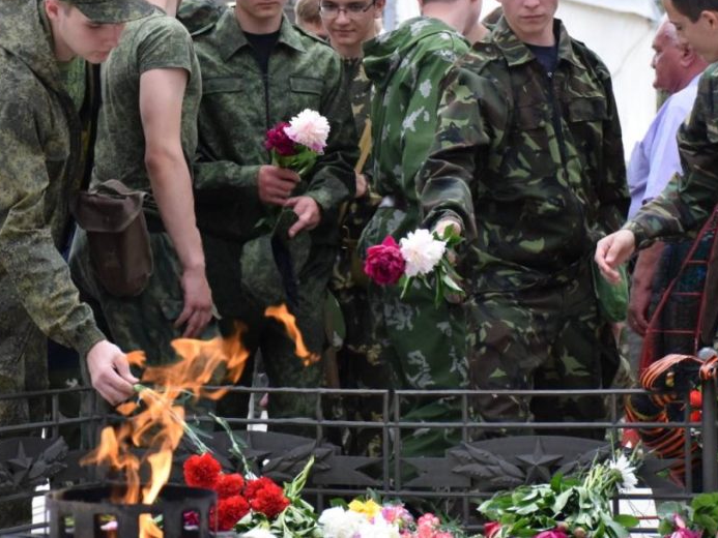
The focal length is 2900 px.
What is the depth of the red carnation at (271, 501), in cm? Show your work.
Edges: (276, 484), (255, 512)
True size ≈ 9.4 cm
Size in the image = √((276 − 255)² + (512 − 484)²) = 35 px
Distance = focal length × true size / size in the image = 2900 × 9.4 / 35 = 778.9 cm
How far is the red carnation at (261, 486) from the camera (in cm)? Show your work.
Edges: (244, 493), (280, 486)
True size ≈ 9.7 cm
Size in the image = √((280 − 244)² + (493 − 486)²) = 37 px
Distance = focal length × true size / size in the image = 2900 × 9.7 / 37 = 760.3 cm
